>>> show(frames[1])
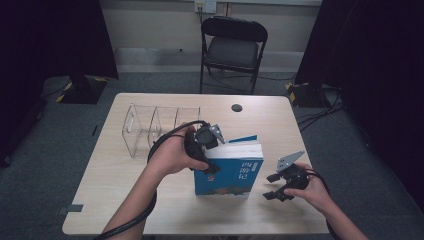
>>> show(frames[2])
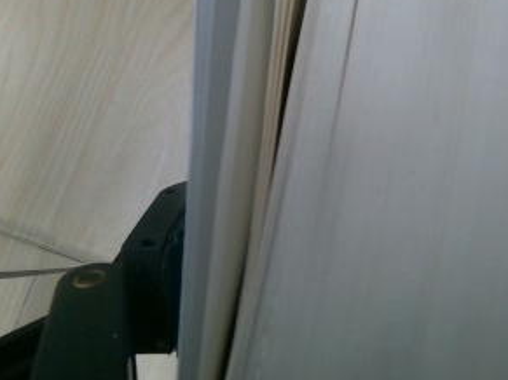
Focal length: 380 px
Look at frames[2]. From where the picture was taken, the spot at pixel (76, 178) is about 28.6 cm away.
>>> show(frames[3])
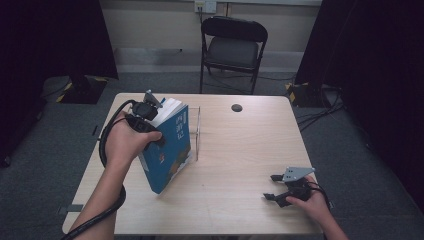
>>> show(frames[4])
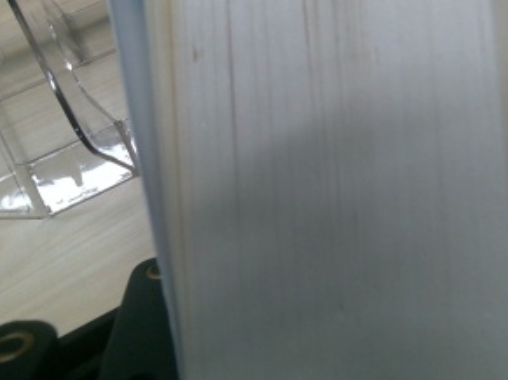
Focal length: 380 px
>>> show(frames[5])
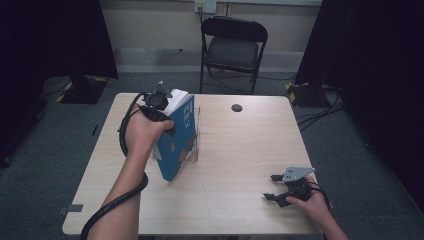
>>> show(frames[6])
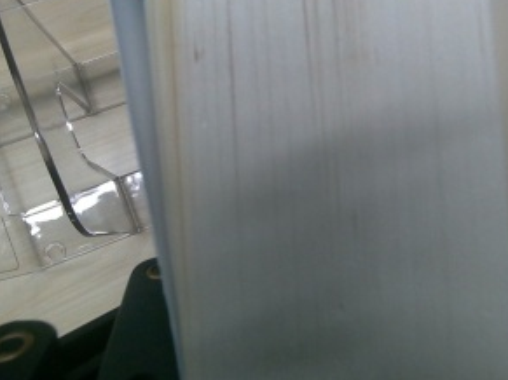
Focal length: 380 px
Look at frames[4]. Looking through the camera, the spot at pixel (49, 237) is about 29.2 cm away.
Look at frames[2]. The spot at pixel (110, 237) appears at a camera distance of 27.8 cm.
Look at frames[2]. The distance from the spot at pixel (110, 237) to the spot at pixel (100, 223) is 1.3 cm.
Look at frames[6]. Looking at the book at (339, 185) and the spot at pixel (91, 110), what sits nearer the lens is the book at (339, 185).
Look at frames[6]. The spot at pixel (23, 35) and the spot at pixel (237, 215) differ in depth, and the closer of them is the spot at pixel (237, 215).
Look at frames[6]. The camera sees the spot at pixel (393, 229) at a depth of 5.8 cm.
